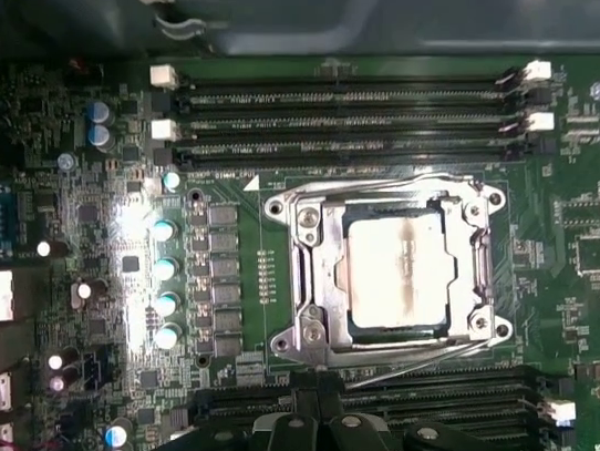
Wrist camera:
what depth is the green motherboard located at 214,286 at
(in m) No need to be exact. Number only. 0.17
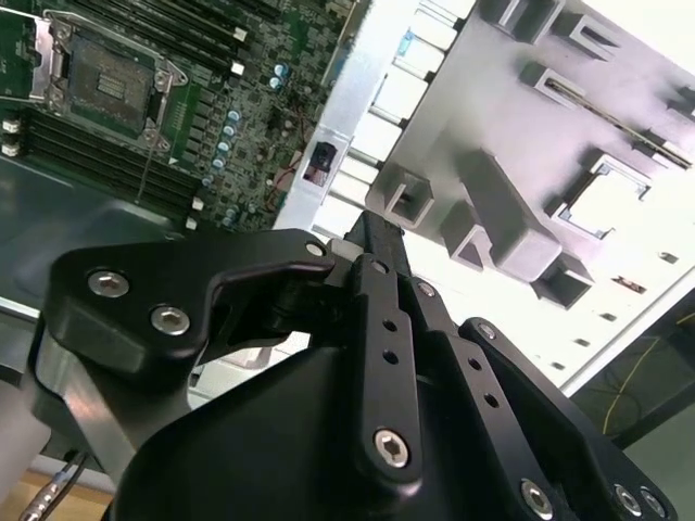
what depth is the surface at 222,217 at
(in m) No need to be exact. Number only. 0.38
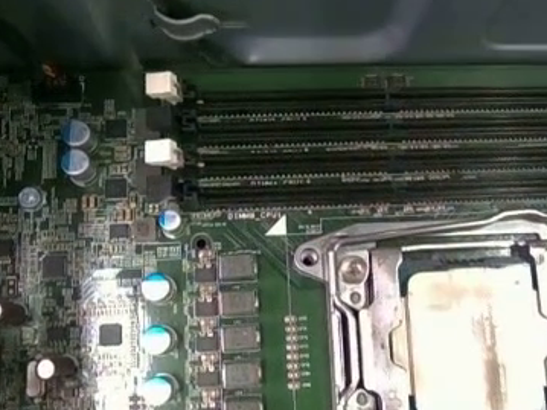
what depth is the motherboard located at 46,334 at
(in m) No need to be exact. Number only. 0.18
